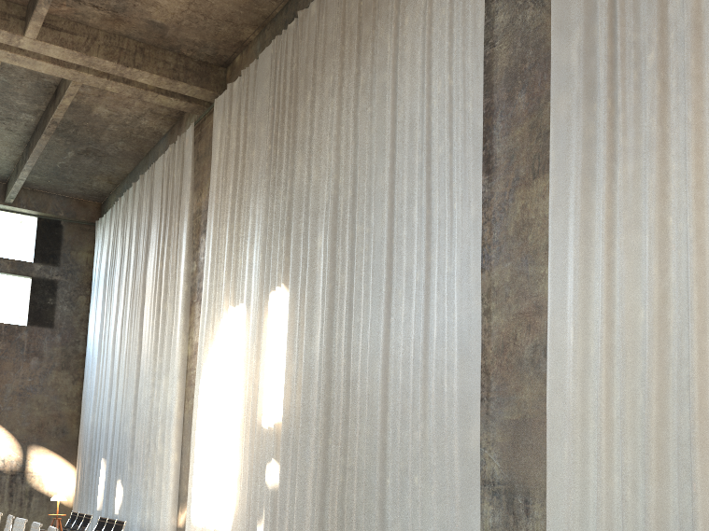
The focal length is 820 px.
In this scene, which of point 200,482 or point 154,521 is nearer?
point 200,482

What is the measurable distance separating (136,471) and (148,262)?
457cm

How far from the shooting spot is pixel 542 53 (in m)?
8.22

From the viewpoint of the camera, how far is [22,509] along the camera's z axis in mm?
20898

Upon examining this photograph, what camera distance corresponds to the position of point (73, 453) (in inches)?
863

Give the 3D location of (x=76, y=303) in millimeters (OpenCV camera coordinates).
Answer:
(-7830, 1072, 22893)

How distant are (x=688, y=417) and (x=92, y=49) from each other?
12.3m

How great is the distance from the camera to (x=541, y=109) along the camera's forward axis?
8.07m

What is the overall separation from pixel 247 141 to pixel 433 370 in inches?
276

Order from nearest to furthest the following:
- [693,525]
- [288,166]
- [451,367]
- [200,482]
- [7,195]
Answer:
[693,525] → [451,367] → [288,166] → [200,482] → [7,195]

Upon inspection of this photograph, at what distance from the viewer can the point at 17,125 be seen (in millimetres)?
18763

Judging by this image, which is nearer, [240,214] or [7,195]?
[240,214]

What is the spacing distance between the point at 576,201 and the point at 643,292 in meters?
1.09

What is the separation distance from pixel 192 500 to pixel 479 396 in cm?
748

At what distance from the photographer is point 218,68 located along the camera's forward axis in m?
16.0

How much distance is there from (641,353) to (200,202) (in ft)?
37.1

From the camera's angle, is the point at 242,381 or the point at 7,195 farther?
the point at 7,195

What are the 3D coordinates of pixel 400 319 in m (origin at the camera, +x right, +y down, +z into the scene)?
(0.51, 0.61, 9.22)

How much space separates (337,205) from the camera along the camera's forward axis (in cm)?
1095

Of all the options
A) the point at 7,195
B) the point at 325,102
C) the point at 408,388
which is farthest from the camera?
the point at 7,195

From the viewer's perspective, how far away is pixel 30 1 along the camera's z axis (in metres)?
14.0

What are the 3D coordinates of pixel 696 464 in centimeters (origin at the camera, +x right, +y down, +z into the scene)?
(236, 137, 563)

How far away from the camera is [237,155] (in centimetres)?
1440
